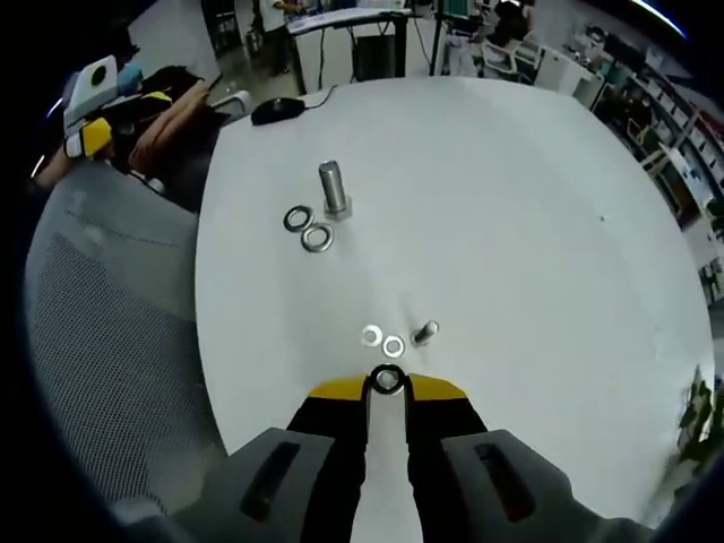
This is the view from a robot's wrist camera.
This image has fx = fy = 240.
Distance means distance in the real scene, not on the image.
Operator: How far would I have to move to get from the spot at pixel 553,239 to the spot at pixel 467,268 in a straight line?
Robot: Approximately 14.0 cm.
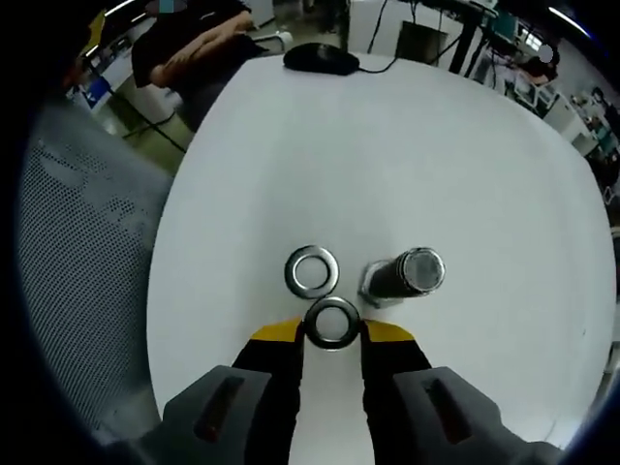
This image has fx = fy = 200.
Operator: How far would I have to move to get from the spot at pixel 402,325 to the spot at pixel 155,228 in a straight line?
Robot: Approximately 23.9 cm.
